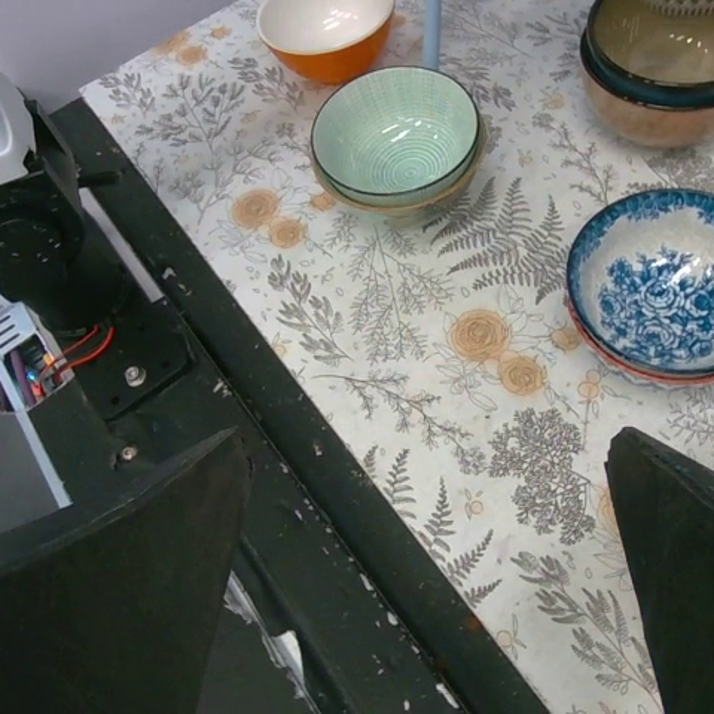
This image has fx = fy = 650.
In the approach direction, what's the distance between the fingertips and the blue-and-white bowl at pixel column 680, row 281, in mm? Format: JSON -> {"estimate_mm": 212}
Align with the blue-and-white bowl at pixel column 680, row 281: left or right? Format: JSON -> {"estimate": "right"}
